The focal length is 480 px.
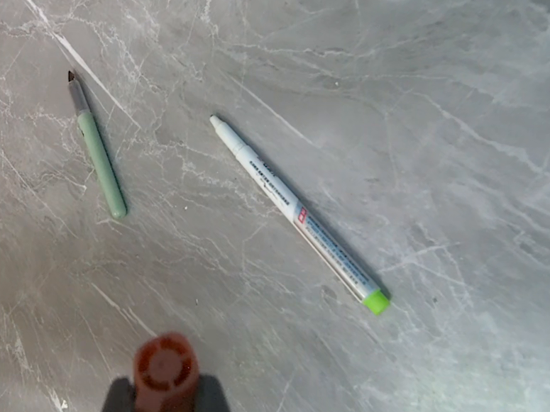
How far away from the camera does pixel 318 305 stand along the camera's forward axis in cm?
25.9

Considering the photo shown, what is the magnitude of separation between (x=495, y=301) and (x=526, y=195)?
42mm

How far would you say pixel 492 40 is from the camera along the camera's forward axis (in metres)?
0.217

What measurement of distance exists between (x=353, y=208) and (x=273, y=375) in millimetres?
94

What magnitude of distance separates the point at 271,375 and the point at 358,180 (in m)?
0.107

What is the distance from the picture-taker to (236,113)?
277 mm

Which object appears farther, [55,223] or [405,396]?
[55,223]

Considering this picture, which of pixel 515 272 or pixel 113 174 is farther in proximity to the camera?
pixel 113 174

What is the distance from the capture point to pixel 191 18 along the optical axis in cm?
29.0

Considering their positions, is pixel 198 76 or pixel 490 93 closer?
pixel 490 93

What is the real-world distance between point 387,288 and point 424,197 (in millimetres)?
43

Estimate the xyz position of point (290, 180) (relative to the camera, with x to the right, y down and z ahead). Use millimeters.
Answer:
(6, -14, 263)

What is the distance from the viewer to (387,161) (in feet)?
0.786

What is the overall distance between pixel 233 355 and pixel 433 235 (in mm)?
124

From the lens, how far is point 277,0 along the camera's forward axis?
0.262 meters

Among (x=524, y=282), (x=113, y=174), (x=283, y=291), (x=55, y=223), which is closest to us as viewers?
(x=524, y=282)

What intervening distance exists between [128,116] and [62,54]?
0.323 ft

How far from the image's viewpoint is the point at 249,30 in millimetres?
271

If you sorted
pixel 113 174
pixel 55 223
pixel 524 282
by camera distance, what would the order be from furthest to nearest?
pixel 55 223 > pixel 113 174 > pixel 524 282

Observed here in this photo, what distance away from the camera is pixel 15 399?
0.389 metres

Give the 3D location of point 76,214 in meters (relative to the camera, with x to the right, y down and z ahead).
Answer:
(-0.153, 0.007, 0.348)

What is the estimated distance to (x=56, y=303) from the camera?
361mm

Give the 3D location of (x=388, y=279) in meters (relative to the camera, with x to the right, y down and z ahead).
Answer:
(0.048, 0.029, 0.242)
